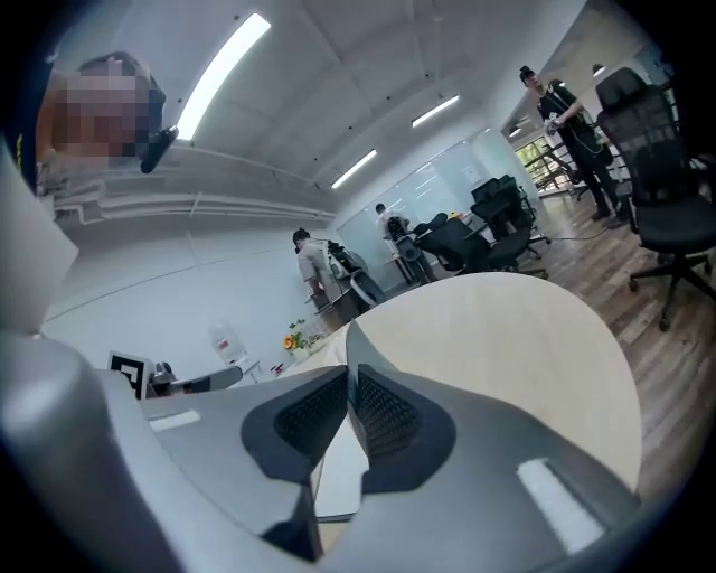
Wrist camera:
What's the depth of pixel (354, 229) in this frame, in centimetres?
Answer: 471.3
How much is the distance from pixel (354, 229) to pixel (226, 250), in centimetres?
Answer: 336.3
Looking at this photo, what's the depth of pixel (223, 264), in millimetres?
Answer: 1961
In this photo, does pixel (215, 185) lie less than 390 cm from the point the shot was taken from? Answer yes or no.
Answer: Yes
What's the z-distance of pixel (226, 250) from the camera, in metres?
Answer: 2.091
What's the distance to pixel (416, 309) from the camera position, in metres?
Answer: 0.546
